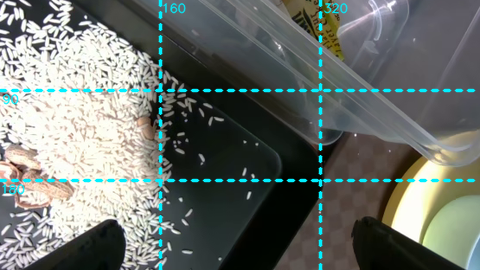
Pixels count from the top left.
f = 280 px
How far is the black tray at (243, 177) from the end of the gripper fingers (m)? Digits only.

0.107

